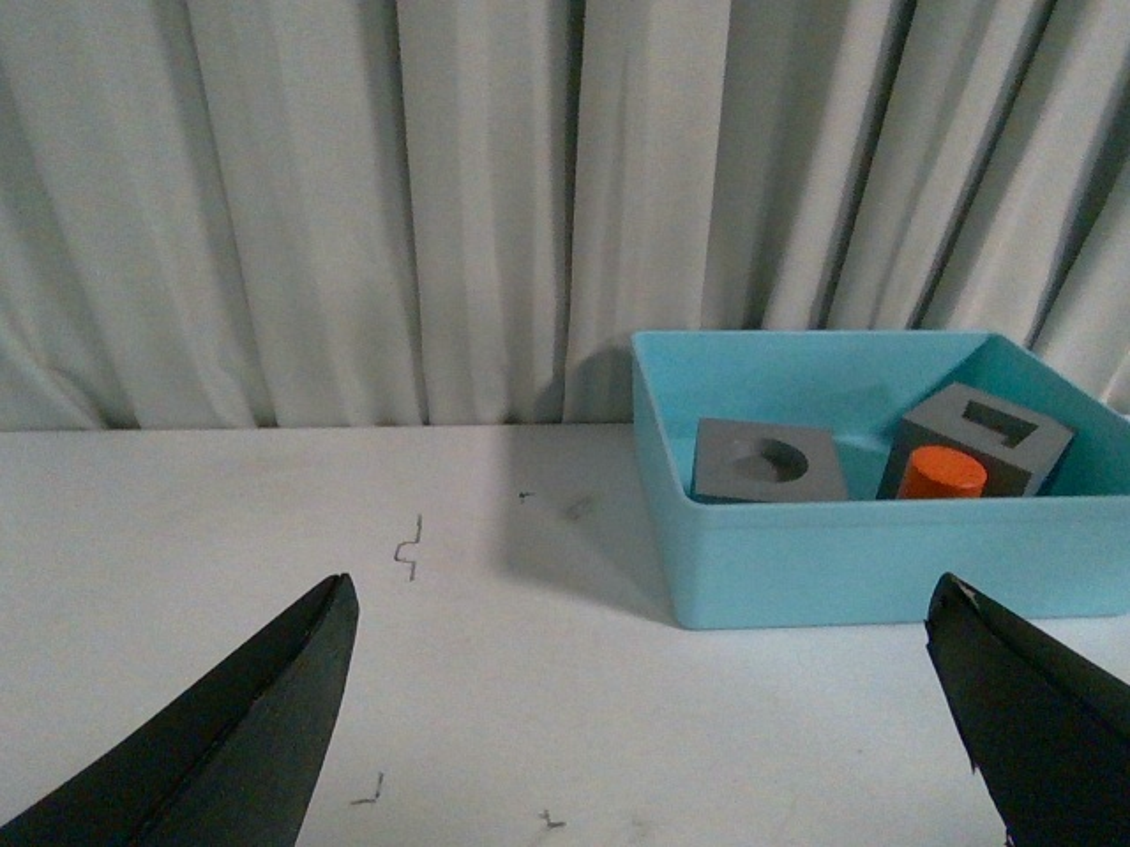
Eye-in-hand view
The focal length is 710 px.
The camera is 333 mm above the work surface.
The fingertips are 261 mm off the work surface.
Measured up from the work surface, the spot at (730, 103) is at 266 mm.
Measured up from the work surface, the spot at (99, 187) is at 217 mm.
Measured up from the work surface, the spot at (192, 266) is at 155 mm.
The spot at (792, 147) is 236 mm above the work surface.
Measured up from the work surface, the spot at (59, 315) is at 112 mm.
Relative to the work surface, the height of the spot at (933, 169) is 223 mm.
